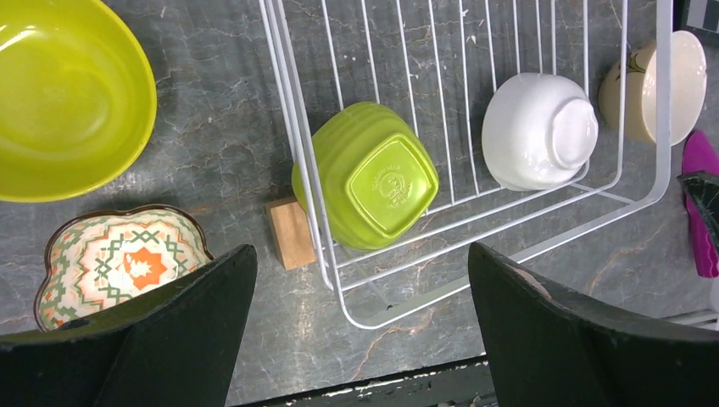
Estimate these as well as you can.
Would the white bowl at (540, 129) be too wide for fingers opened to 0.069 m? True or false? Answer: True
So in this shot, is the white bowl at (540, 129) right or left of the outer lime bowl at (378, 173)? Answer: right
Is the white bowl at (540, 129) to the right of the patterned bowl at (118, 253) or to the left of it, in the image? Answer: right
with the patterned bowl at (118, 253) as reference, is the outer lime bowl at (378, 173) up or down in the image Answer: up
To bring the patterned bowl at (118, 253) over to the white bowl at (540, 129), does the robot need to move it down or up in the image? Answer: up
